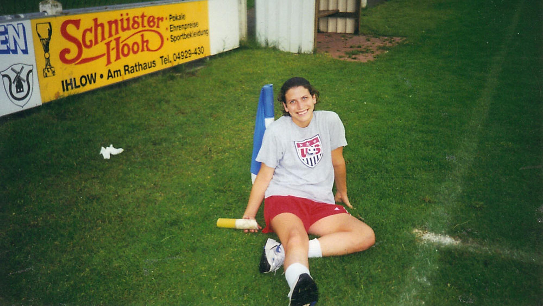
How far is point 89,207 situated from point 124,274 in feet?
4.13

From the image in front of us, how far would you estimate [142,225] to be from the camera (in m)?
4.46

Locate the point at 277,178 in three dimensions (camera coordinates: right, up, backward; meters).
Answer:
(0.06, -0.23, -4.10)

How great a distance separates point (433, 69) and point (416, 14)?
9.04 m

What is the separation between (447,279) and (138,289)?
2.44m

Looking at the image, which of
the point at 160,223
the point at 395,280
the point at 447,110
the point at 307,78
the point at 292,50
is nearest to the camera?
the point at 395,280

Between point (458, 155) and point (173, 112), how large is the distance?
4.33 meters

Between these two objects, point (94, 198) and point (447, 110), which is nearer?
point (94, 198)

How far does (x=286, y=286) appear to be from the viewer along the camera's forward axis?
11.8 ft

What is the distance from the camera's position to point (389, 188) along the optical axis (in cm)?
512

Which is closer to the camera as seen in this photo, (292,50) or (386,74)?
(386,74)

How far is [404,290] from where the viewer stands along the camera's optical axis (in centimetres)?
358

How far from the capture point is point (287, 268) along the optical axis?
3.35 m

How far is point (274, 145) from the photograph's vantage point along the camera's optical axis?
398 cm

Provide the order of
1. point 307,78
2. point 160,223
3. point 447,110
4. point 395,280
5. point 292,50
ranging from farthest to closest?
point 292,50 > point 307,78 > point 447,110 > point 160,223 > point 395,280

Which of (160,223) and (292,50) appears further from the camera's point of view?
(292,50)

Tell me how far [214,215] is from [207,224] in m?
0.18

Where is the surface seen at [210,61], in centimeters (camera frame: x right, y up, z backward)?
(-135, 203, -1034)

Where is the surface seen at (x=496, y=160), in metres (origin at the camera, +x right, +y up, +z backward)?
(2.80, -0.09, -5.76)

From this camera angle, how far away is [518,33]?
14.1 metres

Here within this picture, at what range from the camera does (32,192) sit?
5.00 meters

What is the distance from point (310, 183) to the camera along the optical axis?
4.03 m

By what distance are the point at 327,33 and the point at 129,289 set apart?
42.7 feet
